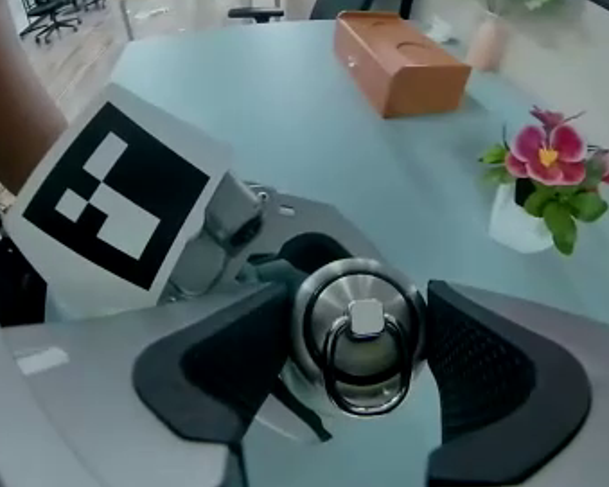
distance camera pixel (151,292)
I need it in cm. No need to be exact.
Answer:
The photo places pixel (151,292) at a depth of 10 centimeters.
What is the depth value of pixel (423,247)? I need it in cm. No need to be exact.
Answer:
From the lens, pixel (423,247) is about 25 centimeters away.
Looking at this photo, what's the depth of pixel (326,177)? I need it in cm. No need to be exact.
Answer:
From where the picture was taken, pixel (326,177) is about 30 centimeters away.
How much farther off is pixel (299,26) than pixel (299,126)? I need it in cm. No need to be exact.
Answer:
Relative to pixel (299,126), pixel (299,26) is further back by 17 centimeters.
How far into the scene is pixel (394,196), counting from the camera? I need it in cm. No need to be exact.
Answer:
Pixel (394,196) has a depth from the camera of 28 centimeters.
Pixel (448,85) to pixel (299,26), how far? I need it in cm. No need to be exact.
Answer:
In the real scene, pixel (448,85) and pixel (299,26) are separated by 42 centimeters, point to point.
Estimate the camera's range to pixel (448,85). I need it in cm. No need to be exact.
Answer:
The camera sees pixel (448,85) at a depth of 31 centimeters.
